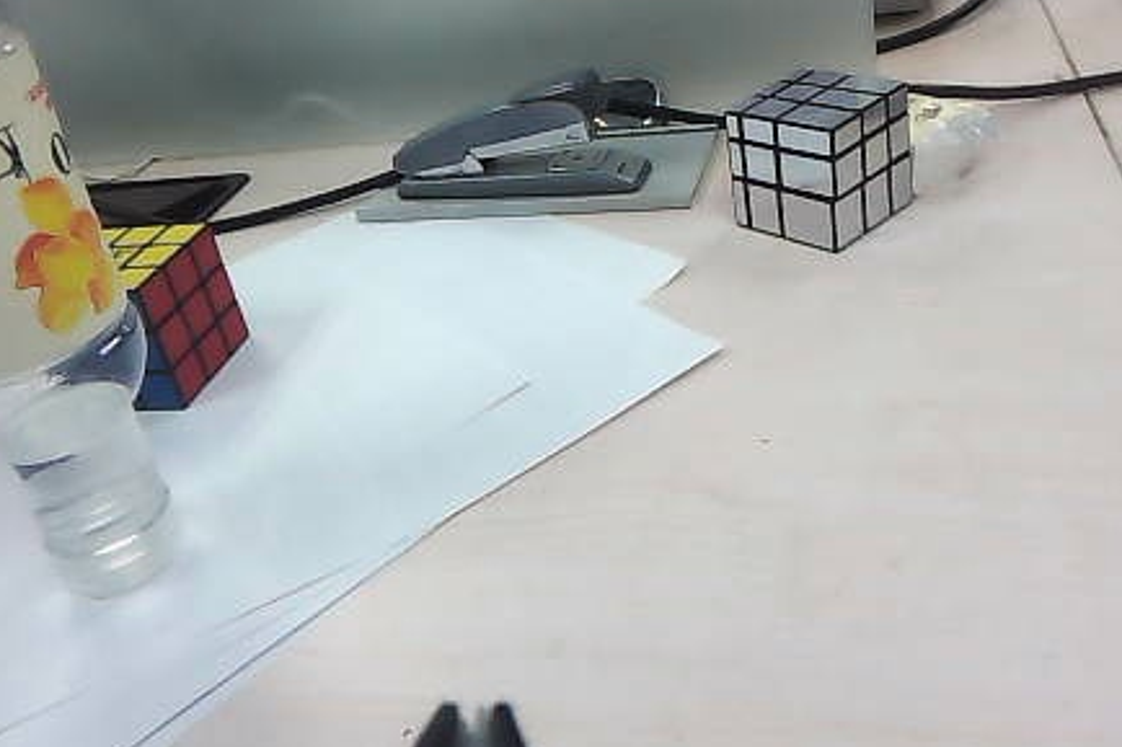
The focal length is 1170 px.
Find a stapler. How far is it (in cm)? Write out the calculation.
Location: (528, 148)
Edges: (517, 95), (524, 196)
Size in pixels = sqrt((524 - 517)^2 + (196 - 95)^2) = 101 px
Actual size ≈ 5.1 cm
Depth = focal length * actual size / size in pixels = 1170 * 5.1 / 101 = 59.1 cm
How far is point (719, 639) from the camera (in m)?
0.324
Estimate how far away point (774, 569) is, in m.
0.343
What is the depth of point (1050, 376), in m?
0.402
